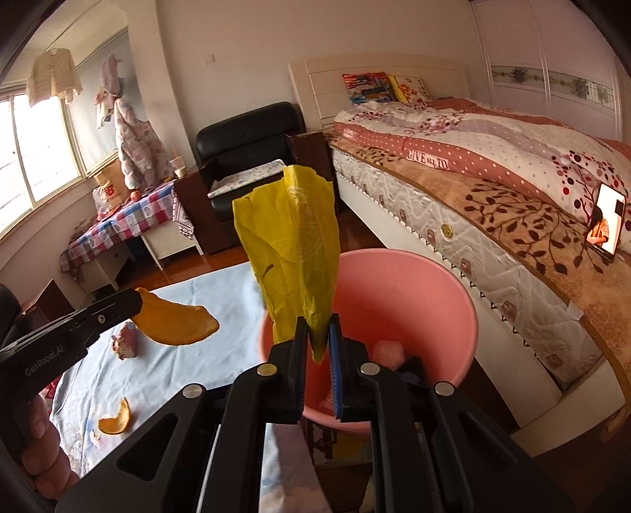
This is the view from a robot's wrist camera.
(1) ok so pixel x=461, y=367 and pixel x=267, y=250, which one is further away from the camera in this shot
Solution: pixel x=461, y=367
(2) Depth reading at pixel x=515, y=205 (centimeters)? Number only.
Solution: 35.5
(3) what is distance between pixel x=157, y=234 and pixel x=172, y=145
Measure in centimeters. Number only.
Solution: 78.6
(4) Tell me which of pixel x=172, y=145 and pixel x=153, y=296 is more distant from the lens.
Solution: pixel x=172, y=145
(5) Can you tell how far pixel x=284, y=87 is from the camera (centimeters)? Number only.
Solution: 158.2
